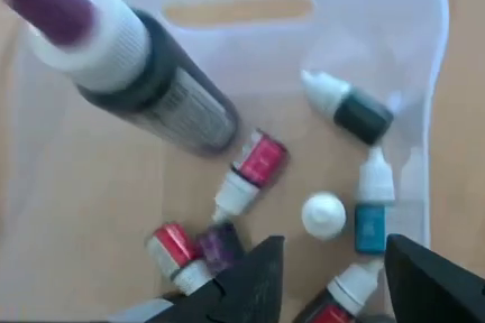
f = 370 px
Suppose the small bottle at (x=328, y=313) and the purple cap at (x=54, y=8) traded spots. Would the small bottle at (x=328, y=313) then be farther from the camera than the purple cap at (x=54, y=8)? no
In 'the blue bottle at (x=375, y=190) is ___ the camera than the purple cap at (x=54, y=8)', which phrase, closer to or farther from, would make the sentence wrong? closer to
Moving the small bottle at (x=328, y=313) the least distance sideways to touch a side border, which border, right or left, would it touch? right
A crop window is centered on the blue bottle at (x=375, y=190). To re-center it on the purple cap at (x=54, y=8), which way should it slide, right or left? left
